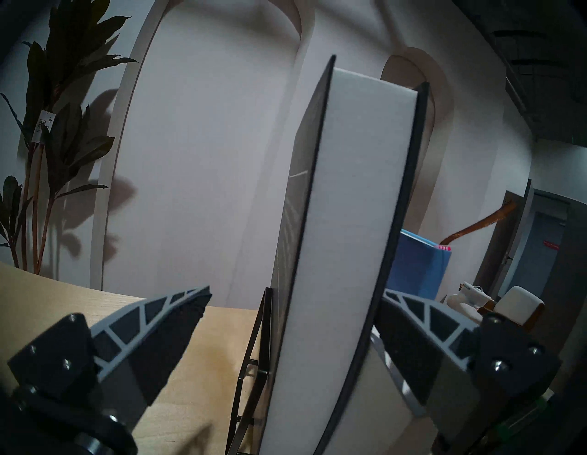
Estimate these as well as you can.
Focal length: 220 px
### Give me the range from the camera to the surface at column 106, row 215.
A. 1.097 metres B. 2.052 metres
A

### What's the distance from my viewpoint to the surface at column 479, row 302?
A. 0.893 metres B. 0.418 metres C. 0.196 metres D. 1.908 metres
D

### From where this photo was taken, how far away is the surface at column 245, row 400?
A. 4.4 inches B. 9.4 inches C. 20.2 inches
B

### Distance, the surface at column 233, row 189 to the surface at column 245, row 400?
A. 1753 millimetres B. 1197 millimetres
B

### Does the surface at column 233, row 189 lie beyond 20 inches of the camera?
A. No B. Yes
B

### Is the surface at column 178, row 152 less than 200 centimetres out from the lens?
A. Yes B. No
A

